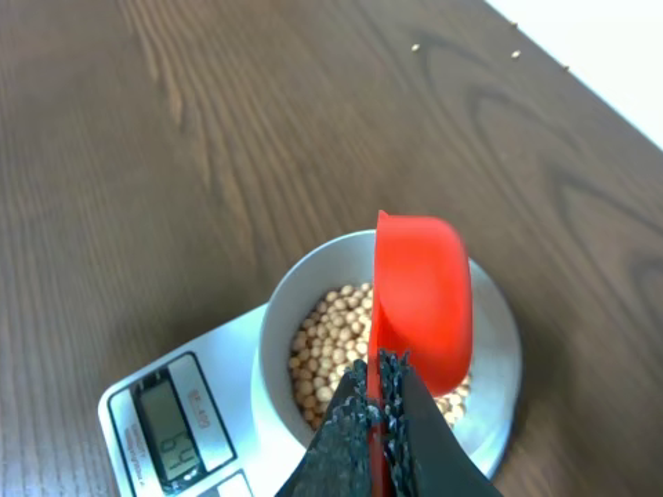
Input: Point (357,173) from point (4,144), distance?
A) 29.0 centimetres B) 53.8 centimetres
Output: A) 29.0 centimetres
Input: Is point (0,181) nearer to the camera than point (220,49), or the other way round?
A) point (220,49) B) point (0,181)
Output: B) point (0,181)
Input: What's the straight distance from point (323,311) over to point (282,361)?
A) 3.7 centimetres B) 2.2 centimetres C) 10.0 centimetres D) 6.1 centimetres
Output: A) 3.7 centimetres
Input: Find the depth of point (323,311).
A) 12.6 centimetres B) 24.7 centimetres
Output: B) 24.7 centimetres
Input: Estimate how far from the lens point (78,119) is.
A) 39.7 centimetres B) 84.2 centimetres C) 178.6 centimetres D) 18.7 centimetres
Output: A) 39.7 centimetres
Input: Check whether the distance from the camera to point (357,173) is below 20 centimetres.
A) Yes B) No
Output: B) No
